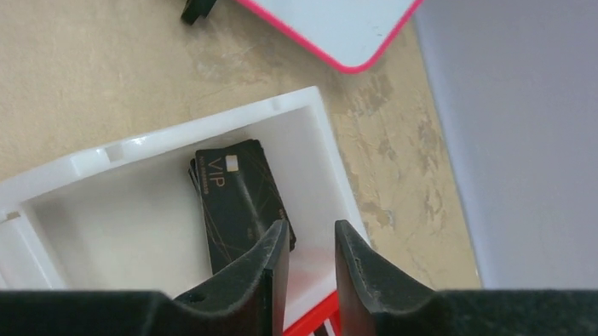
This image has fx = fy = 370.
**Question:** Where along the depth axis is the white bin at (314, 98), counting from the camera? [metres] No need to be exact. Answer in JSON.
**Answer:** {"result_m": 0.22}

